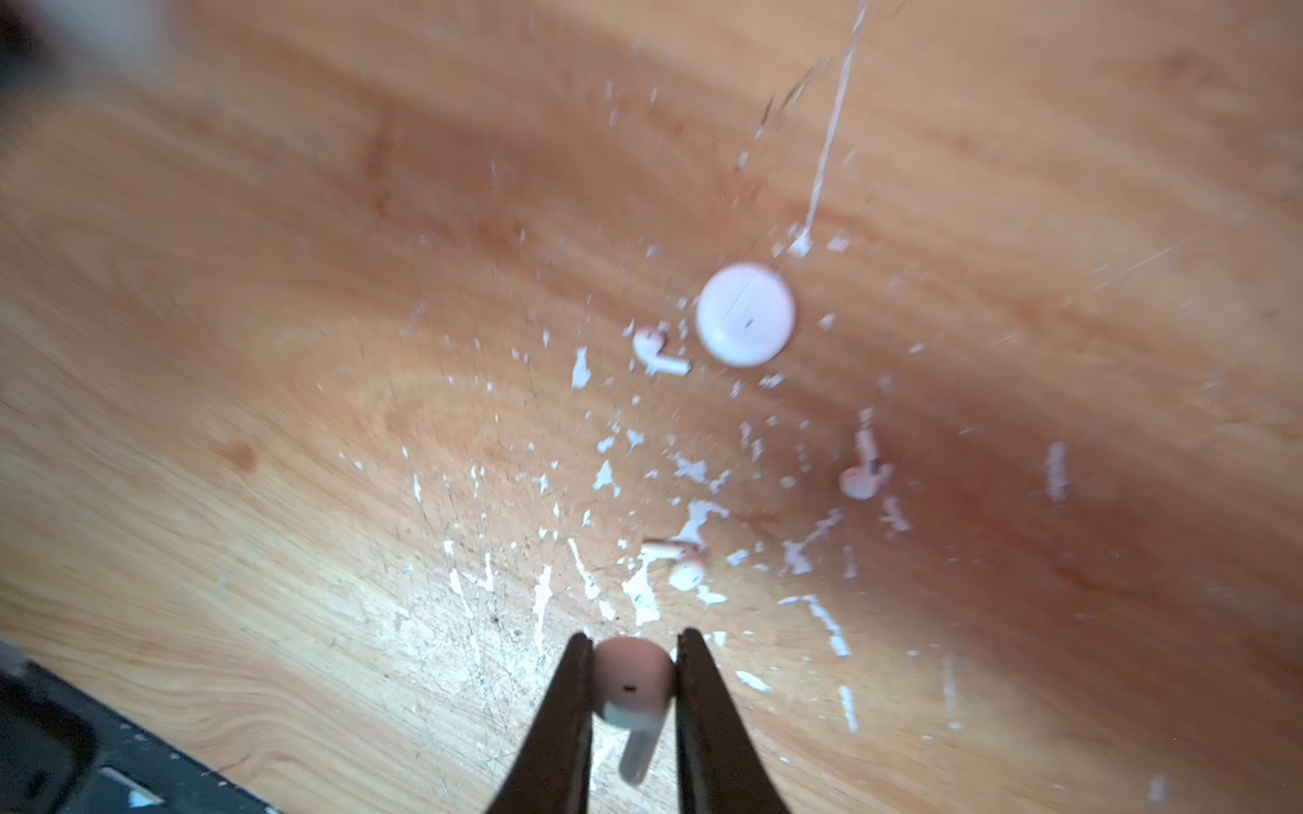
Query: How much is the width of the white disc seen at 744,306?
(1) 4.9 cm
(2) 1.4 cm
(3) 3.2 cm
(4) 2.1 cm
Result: 1
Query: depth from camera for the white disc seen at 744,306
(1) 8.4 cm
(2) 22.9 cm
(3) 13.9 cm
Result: 2
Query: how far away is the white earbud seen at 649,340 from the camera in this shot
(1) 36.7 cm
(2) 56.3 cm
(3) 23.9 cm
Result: 3
